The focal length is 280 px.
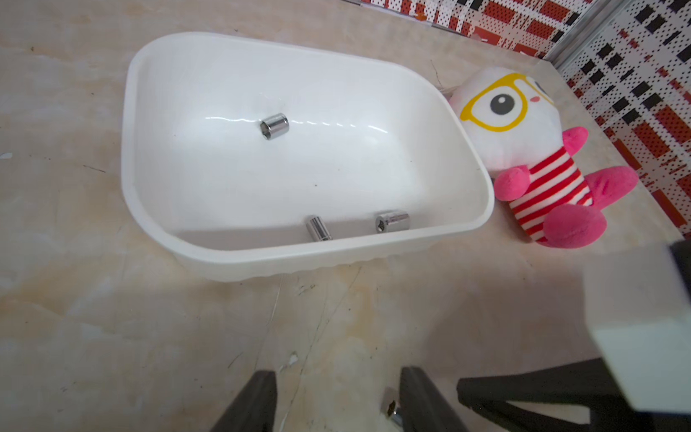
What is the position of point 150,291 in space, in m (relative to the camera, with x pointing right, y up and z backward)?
(-0.121, -0.044, -0.169)

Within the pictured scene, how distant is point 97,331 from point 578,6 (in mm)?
889

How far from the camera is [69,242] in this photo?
0.167 m

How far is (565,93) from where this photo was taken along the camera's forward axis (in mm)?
576

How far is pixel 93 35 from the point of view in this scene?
0.248 metres

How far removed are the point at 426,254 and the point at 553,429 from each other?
13.7 centimetres

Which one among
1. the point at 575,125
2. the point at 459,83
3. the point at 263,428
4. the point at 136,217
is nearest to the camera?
the point at 263,428

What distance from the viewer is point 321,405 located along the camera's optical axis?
172mm

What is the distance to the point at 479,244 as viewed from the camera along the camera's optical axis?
28.9cm

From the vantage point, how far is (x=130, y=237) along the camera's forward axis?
18.0cm

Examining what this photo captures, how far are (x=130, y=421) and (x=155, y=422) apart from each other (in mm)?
12

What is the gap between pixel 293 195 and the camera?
236mm

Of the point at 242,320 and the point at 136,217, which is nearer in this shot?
the point at 136,217

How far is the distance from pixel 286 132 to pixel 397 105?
115mm

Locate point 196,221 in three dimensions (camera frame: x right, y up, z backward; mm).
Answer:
(-106, -4, -197)

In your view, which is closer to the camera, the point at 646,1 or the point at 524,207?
the point at 524,207

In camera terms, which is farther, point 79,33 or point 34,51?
point 79,33

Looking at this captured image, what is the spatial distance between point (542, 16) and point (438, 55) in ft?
1.073

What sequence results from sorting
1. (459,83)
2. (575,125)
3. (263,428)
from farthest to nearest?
(575,125) > (459,83) > (263,428)

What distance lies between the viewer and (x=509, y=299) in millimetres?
268

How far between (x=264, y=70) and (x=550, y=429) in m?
0.287

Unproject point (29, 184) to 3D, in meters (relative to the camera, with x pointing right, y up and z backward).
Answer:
(-0.202, 0.019, -0.174)

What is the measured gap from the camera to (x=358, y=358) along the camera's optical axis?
0.194 meters
